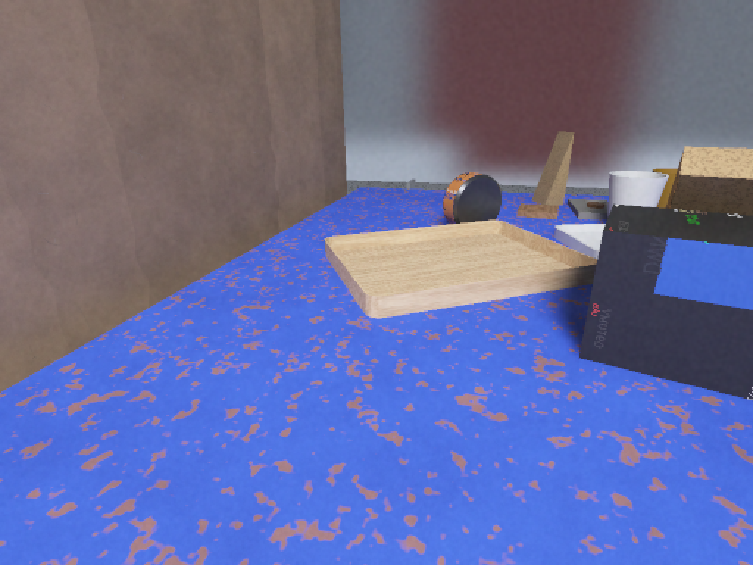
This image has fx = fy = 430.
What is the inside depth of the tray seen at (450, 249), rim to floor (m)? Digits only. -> 0.020
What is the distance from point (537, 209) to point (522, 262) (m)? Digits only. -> 0.274
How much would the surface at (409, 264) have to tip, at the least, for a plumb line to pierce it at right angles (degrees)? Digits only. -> 0
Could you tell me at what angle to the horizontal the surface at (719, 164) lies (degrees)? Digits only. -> 43
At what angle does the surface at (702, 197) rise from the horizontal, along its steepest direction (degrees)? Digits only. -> 47
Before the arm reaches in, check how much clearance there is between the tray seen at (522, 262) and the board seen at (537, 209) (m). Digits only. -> 0.122
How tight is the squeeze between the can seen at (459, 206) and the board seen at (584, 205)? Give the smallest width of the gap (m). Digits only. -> 0.157
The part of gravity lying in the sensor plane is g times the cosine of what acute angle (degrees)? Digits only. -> 22
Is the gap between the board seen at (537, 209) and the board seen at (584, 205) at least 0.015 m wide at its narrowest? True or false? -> true
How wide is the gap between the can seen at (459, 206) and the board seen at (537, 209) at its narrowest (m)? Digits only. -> 0.087
